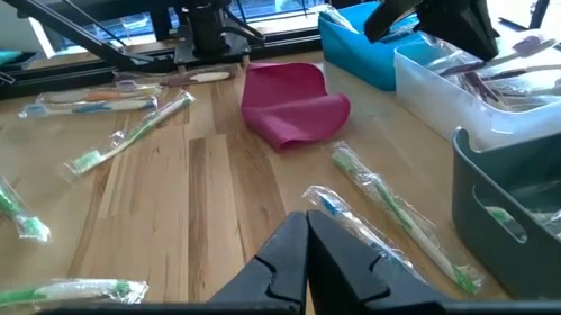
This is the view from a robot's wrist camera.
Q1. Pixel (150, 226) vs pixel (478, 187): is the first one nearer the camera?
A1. No.

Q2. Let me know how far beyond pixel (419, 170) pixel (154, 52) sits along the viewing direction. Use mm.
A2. 283

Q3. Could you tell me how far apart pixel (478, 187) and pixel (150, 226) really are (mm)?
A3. 265

